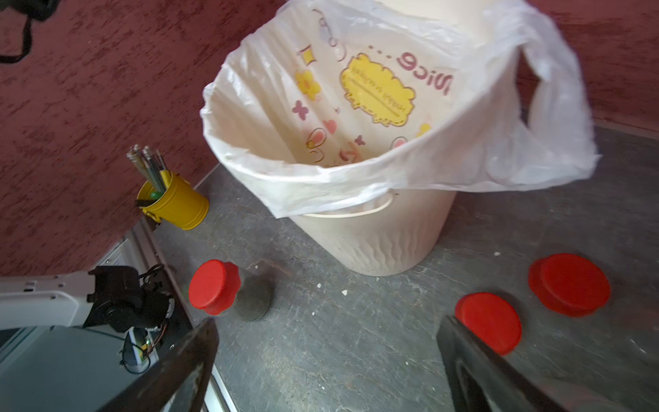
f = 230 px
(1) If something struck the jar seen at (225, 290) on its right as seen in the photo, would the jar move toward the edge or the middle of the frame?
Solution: the edge
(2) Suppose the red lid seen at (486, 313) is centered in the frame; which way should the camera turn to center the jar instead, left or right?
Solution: left
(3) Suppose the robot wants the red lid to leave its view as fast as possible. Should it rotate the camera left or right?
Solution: left
